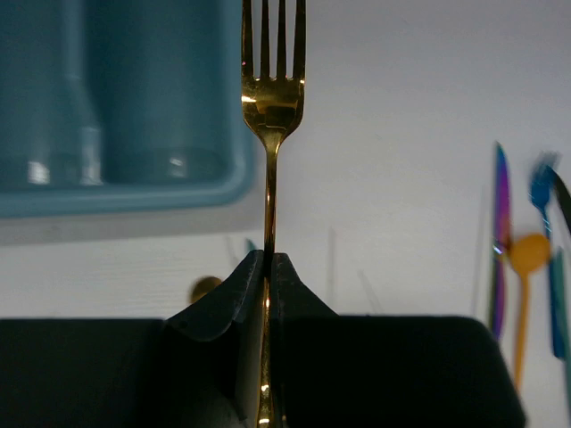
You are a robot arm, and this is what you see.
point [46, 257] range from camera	329 millimeters
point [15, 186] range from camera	309 millimeters
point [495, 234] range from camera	359 millimeters
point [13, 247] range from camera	328 millimeters
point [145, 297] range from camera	334 millimeters
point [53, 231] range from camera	331 millimeters
